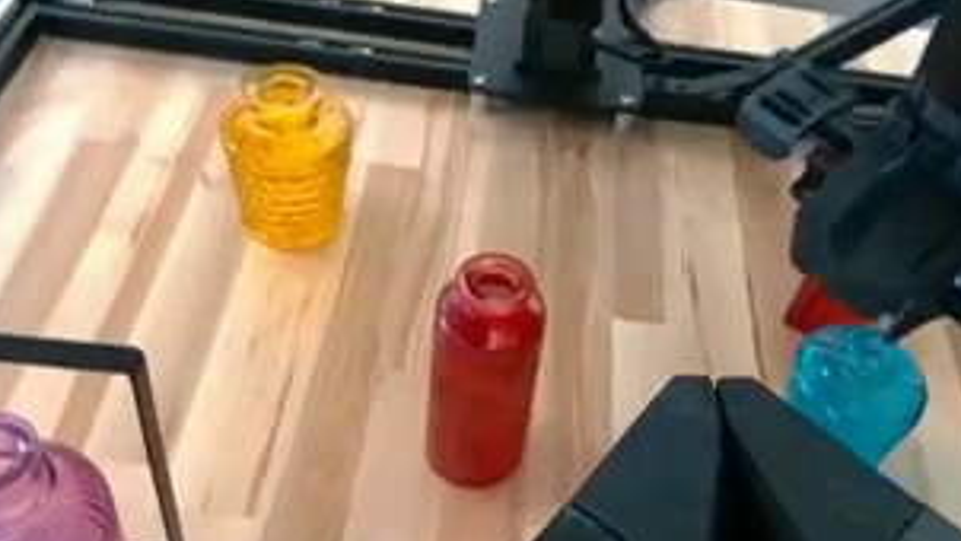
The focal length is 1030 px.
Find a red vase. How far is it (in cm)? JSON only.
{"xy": [491, 310], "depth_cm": 45.7}
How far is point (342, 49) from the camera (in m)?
0.75
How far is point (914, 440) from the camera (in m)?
0.60
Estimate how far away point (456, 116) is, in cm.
73.7
